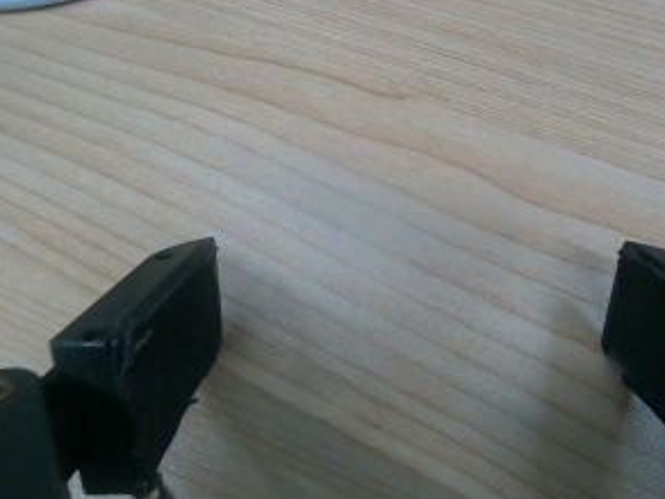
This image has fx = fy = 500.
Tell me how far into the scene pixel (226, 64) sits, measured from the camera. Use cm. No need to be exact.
~16 centimeters
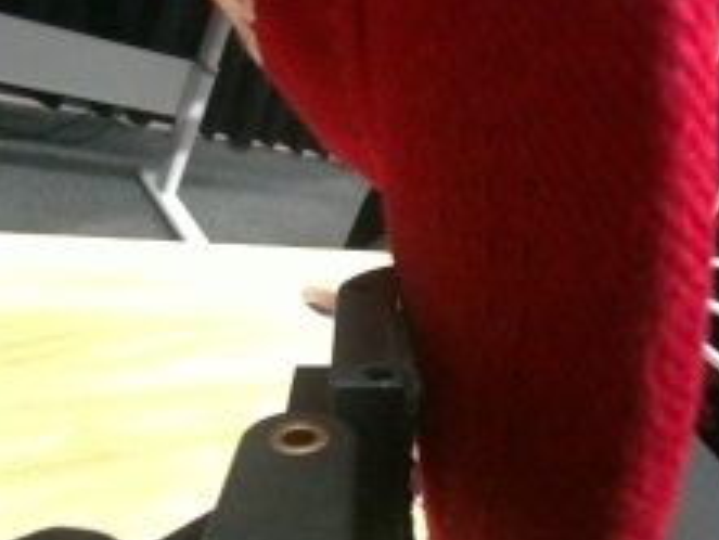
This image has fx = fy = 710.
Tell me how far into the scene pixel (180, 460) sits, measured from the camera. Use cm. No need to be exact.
~37 centimeters
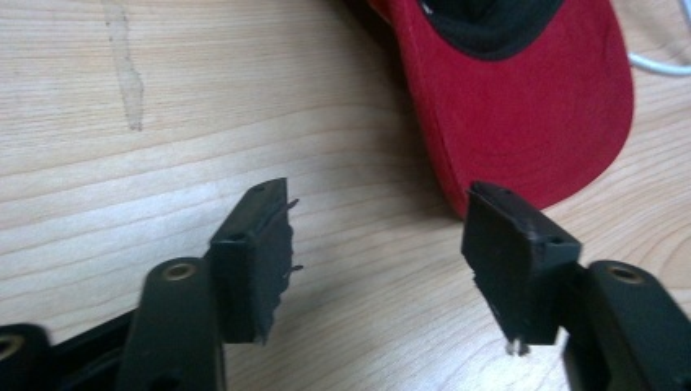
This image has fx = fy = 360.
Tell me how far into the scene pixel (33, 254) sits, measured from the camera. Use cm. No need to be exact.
~12 centimeters
